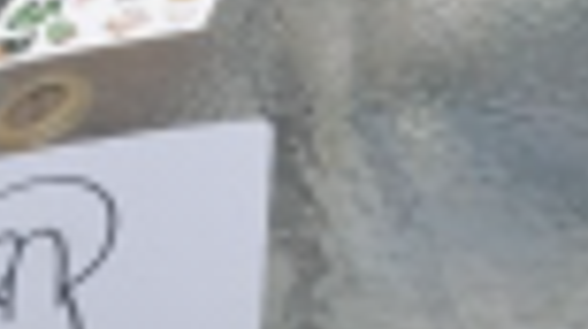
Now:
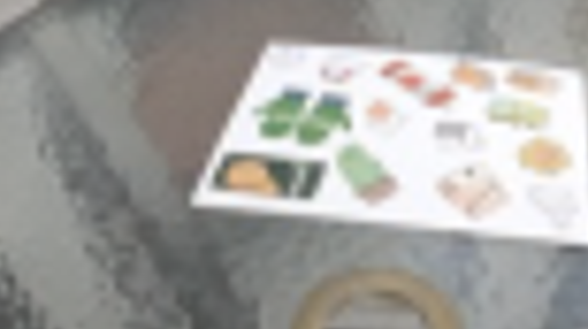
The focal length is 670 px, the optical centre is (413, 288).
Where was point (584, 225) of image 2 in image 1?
[196, 19]
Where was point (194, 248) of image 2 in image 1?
out of view
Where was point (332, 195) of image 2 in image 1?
[36, 48]
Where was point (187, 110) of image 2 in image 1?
out of view
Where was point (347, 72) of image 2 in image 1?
out of view
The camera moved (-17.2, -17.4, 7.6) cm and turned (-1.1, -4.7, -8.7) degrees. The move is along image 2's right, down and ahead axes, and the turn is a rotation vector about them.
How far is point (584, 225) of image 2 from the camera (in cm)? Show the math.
Match in image 1: (196, 19)
Lens distortion: too large to triangulate
Depth by eye ≈ 34.3 cm
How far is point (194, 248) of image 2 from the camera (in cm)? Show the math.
Match in image 1: out of view, so can't triangulate
Depth by eye ≈ 33.4 cm
